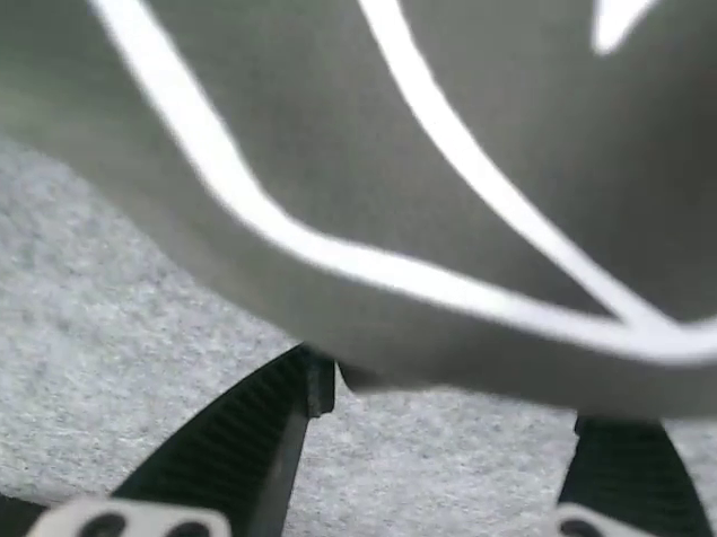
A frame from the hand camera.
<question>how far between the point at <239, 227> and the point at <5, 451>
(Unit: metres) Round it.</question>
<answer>0.15 m</answer>
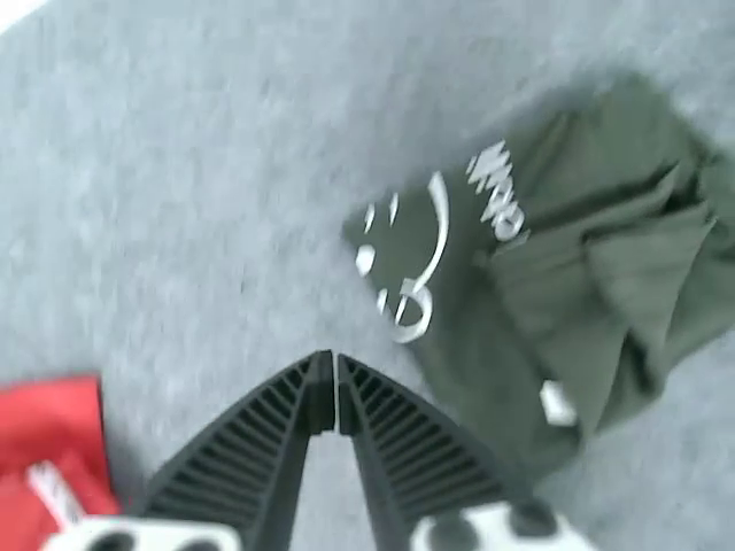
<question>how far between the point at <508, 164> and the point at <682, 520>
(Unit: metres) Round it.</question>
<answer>0.20 m</answer>
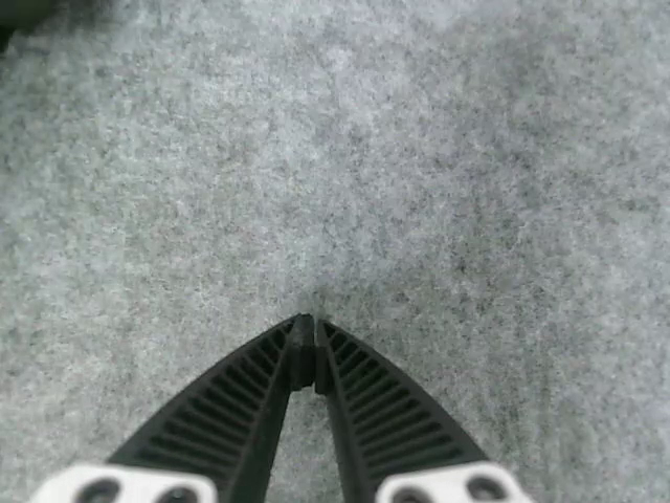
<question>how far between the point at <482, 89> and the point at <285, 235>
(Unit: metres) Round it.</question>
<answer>0.08 m</answer>
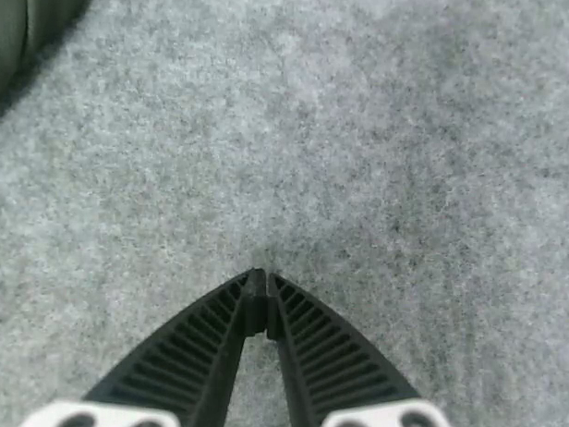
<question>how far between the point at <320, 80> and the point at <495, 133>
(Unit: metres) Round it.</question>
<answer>0.06 m</answer>
